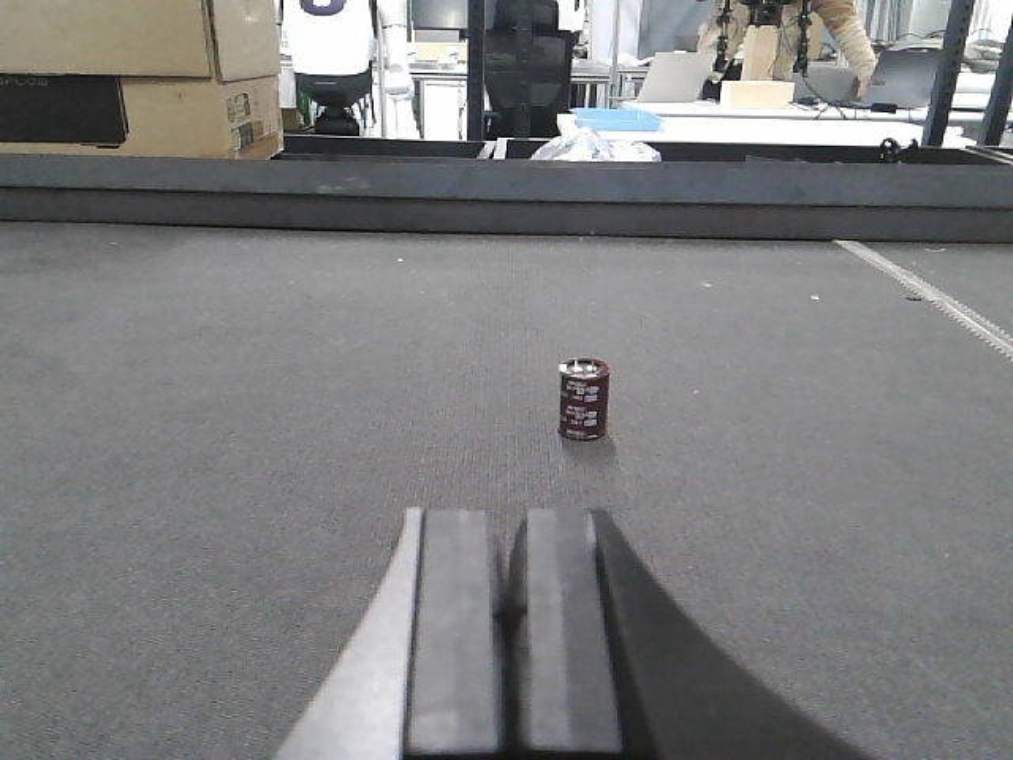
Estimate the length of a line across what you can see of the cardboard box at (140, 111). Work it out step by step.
True span ≈ 8.3 cm
Endpoints: (140, 78), (140, 154)
Span in the image = 154 - 78 = 76 px
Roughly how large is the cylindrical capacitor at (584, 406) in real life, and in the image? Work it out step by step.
True span ≈ 4.8 cm
Endpoints: (584, 358), (584, 439)
Span in the image = 439 - 358 = 81 px
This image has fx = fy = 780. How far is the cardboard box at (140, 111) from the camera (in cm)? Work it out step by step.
Depth = focal length * true span / span in the image = 780 * 8.3 / 76 = 85.2 cm
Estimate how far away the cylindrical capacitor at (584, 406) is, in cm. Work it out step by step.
Depth = focal length * true span / span in the image = 780 * 4.8 / 81 = 46.2 cm
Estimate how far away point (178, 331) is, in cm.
61.3
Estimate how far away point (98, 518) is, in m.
0.39
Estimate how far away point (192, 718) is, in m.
0.28
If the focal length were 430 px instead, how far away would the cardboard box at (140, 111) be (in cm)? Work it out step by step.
Depth = focal length * true span / span in the image = 430 * 8.3 / 76 = 47.0 cm
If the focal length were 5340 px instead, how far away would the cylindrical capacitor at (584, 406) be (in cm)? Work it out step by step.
Depth = focal length * true span / span in the image = 5340 * 4.8 / 81 = 316.4 cm
